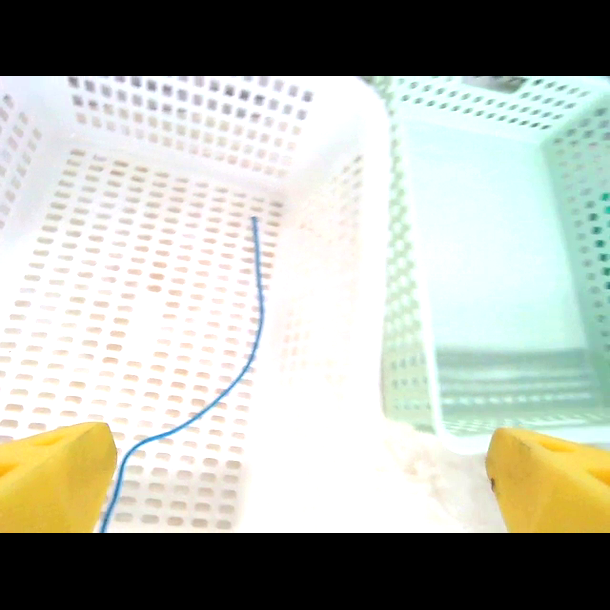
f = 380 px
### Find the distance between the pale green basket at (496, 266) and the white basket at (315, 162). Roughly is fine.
Roughly 21 cm.

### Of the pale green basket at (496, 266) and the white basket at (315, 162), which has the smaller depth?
That's the white basket.

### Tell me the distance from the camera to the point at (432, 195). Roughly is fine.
Around 37 cm.

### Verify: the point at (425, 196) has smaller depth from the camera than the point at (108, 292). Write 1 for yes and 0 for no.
0

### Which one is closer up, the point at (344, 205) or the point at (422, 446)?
Going with the point at (344, 205).

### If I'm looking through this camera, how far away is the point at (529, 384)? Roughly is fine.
35 cm or so.

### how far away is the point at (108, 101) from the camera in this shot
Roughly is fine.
Maybe 26 cm.

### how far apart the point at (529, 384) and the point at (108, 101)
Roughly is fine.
I'd say 42 cm.

